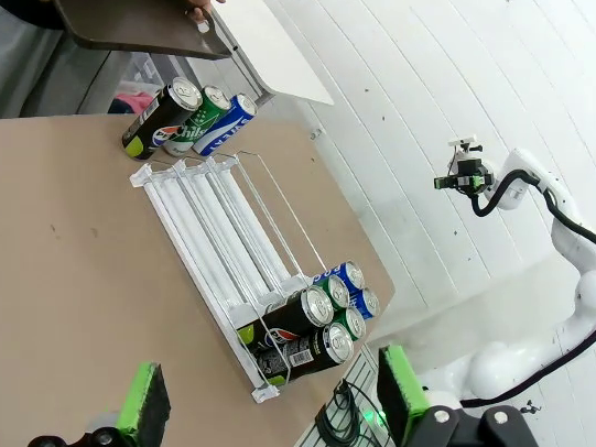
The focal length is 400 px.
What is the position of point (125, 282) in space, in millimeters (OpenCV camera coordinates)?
(-215, 72, 462)

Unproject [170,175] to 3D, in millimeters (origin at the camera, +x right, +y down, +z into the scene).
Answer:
(-200, -76, 604)

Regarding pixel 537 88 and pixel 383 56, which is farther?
pixel 383 56

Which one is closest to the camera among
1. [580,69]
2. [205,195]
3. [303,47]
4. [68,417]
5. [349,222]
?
[68,417]

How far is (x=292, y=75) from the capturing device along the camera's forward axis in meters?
1.42

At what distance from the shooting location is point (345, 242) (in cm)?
101.8

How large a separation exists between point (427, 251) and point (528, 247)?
0.54 metres

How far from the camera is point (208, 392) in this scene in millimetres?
478

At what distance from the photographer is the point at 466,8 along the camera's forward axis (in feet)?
5.71

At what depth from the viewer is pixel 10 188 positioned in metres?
0.38

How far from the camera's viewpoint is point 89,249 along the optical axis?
442 mm

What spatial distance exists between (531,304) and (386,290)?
1.24 m

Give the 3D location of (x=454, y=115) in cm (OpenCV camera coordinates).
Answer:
(79.0, -55.0, 186.8)

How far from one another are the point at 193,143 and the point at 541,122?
1.77 meters

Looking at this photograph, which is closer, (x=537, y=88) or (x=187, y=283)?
(x=187, y=283)

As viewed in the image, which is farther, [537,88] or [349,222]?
[537,88]

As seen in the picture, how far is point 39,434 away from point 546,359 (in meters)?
0.97

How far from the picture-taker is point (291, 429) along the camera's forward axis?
556 millimetres

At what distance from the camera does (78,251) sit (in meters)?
0.43

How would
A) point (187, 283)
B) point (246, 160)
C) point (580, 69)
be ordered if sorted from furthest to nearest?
point (580, 69), point (246, 160), point (187, 283)

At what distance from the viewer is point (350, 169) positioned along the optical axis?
85.04 inches

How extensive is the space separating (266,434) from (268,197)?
47.0 cm

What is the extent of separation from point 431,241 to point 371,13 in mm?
1266
